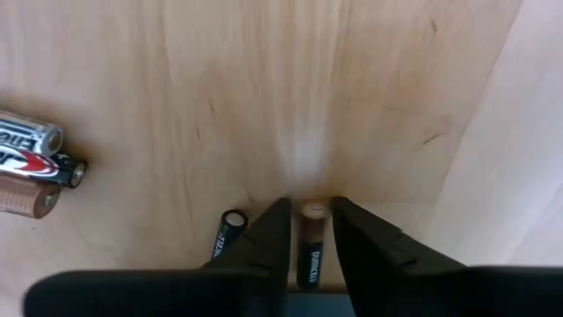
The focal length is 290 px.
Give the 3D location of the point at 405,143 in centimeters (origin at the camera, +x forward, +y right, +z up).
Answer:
(9.4, 4.1, 0.5)

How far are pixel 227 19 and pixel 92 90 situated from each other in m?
0.045

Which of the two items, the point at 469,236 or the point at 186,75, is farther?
the point at 469,236

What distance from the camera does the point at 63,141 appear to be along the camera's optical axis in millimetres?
91

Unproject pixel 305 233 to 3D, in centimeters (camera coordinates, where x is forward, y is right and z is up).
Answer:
(10.7, 0.8, -2.8)

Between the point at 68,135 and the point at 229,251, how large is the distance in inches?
2.67

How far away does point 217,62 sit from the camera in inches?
3.12

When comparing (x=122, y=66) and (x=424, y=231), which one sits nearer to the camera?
(x=122, y=66)

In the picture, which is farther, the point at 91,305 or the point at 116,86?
the point at 116,86

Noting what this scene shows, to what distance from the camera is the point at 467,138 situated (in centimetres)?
9.4

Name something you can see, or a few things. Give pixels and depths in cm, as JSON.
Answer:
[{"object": "black battery", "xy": [230, 231], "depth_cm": 10.3}, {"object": "coppery-brown battery", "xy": [310, 251], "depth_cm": 10.9}]

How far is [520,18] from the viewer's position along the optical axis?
0.245 feet

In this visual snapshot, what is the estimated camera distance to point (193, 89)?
0.083 m

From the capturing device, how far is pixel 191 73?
0.081 m

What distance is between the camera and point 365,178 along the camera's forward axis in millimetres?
101

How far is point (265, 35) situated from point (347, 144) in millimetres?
43

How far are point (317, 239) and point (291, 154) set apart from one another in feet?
0.115

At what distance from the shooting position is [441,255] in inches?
2.53
